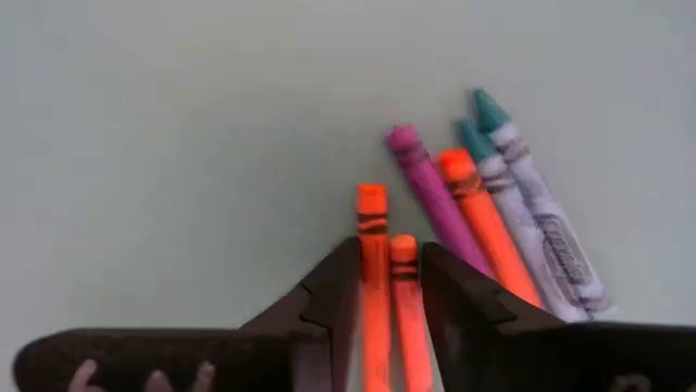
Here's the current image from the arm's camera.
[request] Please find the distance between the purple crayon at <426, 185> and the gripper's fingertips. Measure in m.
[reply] 0.025m
